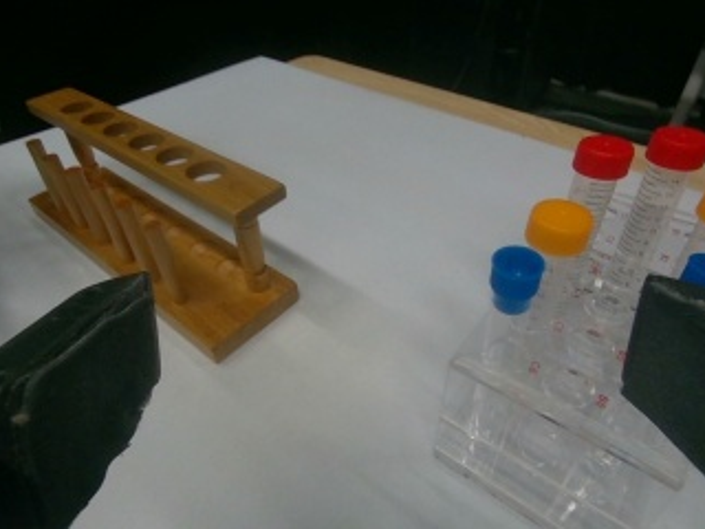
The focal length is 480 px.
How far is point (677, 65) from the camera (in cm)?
177.8
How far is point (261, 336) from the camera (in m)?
0.285
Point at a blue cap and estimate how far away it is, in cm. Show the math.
Position in the image: (518, 263)
Edges: (502, 310), (523, 247)
Apparent span = sqrt((523 - 502)**2 + (310 - 247)**2) = 66 px
True span ~ 2.2 cm
Distance = focal length * true span / apparent span = 480 * 2.2 / 66 = 16.0 cm
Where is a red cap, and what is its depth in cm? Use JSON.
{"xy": [602, 159], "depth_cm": 18.5}
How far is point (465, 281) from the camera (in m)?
0.316
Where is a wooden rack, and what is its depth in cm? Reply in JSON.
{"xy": [223, 294], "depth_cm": 29.2}
